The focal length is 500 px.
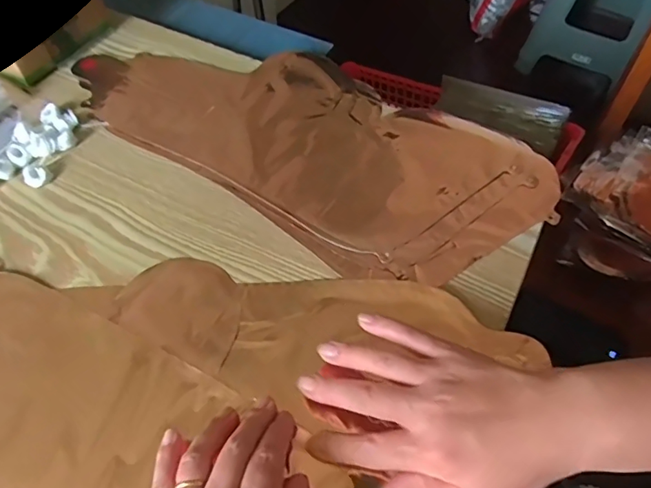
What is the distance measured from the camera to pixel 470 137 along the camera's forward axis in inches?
18.76

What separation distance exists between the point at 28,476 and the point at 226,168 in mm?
276

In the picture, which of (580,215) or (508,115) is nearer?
(580,215)

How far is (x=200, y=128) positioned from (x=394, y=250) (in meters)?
0.229

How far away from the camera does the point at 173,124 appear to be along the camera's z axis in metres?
0.489

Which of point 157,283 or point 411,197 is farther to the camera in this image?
point 411,197

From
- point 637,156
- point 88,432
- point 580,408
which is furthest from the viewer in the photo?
point 637,156

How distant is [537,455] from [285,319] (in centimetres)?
18.6

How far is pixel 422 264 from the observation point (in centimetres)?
39.6

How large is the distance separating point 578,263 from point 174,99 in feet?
2.015

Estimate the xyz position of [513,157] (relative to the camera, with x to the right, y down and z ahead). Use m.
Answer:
(0.172, -0.079, 0.456)

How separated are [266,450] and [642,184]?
2.311 ft

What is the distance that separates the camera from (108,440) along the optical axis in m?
0.324

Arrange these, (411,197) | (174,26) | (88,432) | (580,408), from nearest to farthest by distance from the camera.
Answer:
(580,408), (88,432), (411,197), (174,26)

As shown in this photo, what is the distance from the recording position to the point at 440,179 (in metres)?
0.444

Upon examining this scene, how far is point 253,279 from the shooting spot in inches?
15.32

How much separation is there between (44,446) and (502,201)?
1.282ft

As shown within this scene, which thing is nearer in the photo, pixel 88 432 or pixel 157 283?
pixel 88 432

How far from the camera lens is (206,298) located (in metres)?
0.378

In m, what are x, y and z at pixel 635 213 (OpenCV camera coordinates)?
(0.438, -0.042, 0.702)

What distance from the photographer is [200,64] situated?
53.7cm

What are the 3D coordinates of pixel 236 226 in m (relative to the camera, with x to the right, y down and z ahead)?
(-0.076, -0.014, 0.419)

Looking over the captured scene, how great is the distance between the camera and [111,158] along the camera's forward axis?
0.465 meters
